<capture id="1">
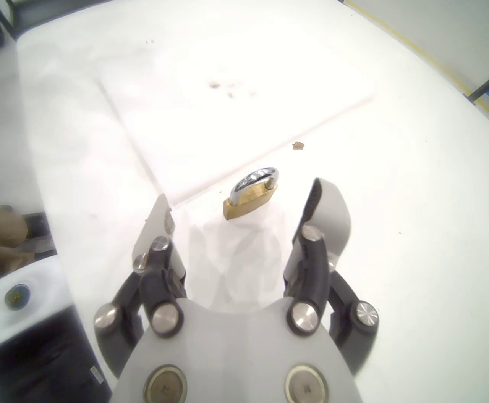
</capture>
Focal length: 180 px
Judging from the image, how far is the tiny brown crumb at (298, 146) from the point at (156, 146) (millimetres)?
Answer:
153 millimeters.
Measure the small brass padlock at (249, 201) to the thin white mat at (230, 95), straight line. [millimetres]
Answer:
147 millimeters.
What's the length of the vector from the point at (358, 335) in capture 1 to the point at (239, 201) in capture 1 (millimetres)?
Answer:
104 millimeters.
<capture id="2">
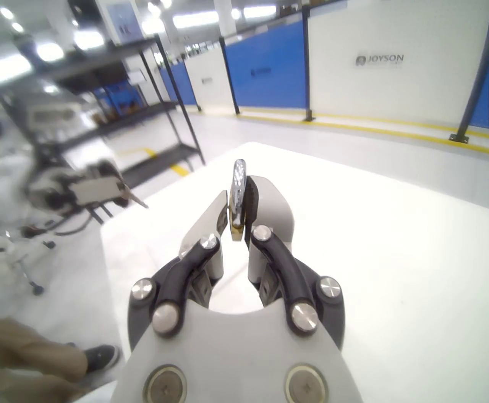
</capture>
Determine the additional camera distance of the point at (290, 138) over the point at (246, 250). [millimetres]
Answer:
1708 millimeters.
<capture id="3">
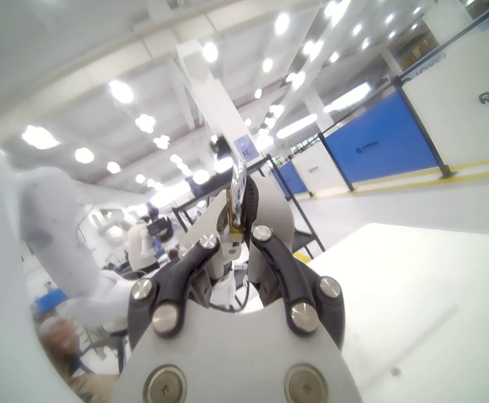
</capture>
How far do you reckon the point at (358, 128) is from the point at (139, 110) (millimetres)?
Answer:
5125 millimeters.
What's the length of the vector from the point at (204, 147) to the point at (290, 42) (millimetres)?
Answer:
4410 millimeters.
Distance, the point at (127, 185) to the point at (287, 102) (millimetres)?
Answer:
7188 millimeters.
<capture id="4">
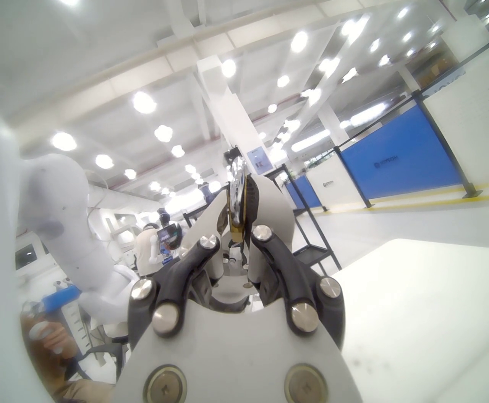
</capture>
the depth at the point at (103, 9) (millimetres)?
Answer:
2770 millimeters.
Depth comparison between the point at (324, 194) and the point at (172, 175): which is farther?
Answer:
The point at (172, 175).
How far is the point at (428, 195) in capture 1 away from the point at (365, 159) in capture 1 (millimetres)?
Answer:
82 millimeters.
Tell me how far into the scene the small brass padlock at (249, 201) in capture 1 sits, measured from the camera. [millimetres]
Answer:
151 millimeters.
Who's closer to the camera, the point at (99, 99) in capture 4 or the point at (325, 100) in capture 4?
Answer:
The point at (99, 99) in capture 4.
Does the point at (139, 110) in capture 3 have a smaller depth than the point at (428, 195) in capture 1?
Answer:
No.
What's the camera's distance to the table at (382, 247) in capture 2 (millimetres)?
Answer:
290 millimeters.
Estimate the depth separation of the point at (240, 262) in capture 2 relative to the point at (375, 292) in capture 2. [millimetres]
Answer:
88 millimeters.
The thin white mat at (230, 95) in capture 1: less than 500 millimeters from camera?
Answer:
Yes.
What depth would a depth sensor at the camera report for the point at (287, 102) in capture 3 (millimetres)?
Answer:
7168 millimeters.
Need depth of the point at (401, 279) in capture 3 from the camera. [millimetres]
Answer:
376 millimeters.
